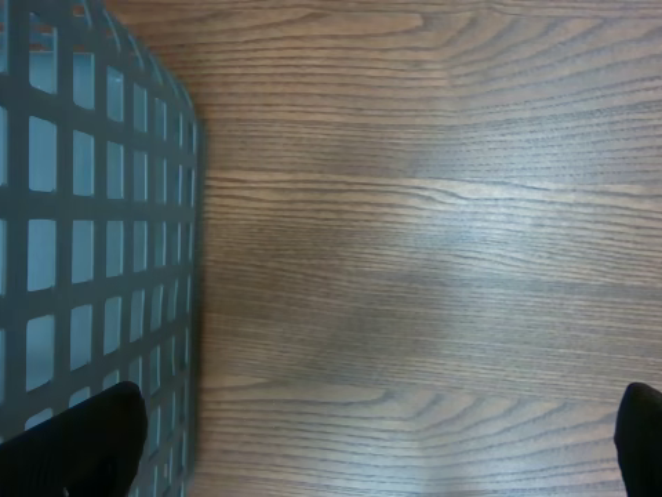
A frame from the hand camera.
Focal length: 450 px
what depth is the spot at pixel (538, 309) at -> 32.4 cm
camera to the spot at pixel (206, 236) distance pls -> 37.1 cm
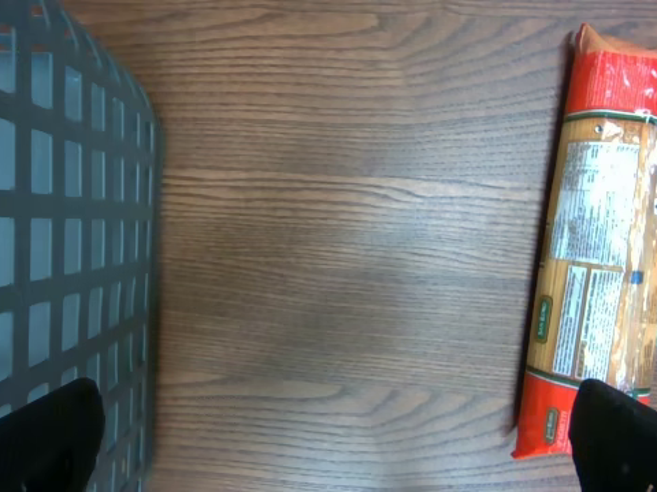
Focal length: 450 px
what depth is the spot at pixel (207, 190) at -> 35.5 cm
camera to the spot at pixel (363, 414) distance pls -> 35.1 cm
